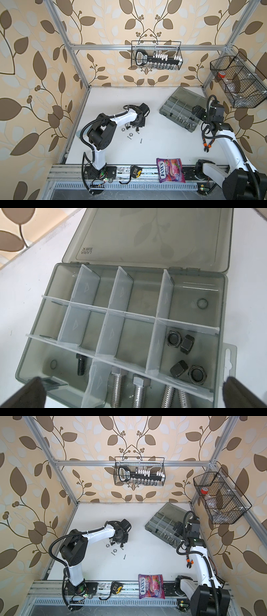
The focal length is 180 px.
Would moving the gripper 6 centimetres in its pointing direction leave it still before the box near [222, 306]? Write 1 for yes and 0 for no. 1
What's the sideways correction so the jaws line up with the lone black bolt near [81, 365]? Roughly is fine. Left 8 centimetres.
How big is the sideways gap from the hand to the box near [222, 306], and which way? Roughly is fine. Right 11 centimetres.
